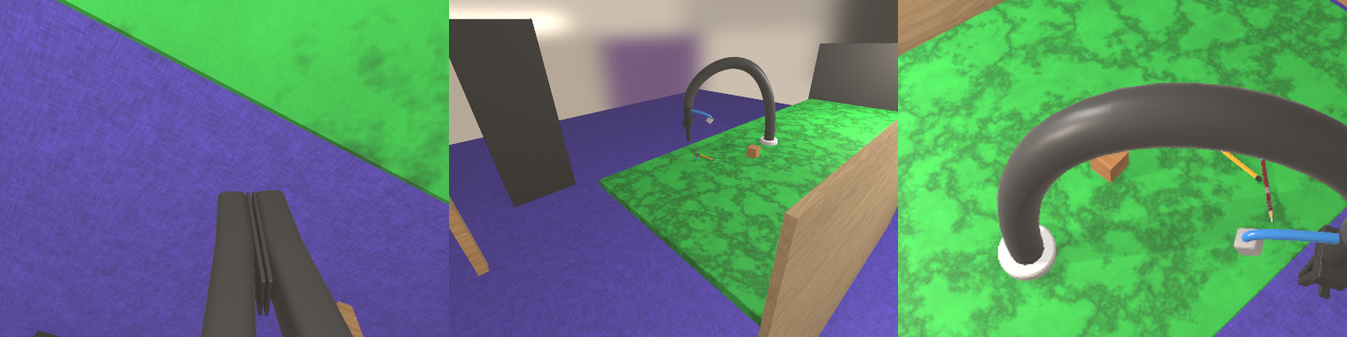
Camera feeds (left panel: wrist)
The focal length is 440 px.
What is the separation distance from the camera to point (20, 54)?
3.366 feet

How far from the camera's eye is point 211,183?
4.369ft

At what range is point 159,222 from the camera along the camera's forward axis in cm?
141.5

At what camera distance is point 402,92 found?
0.447 feet

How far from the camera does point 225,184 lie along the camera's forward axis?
4.394 feet

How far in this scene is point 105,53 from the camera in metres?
1.05

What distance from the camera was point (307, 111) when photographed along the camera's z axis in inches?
5.41

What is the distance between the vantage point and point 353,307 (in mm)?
1767

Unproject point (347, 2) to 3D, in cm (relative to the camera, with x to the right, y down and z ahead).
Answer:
(3.2, -4.3, 11.8)

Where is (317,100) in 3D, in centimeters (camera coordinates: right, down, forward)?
(2.7, -2.0, 13.5)

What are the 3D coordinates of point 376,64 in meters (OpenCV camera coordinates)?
(0.042, -0.030, 0.130)

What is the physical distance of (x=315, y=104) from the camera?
0.14 m
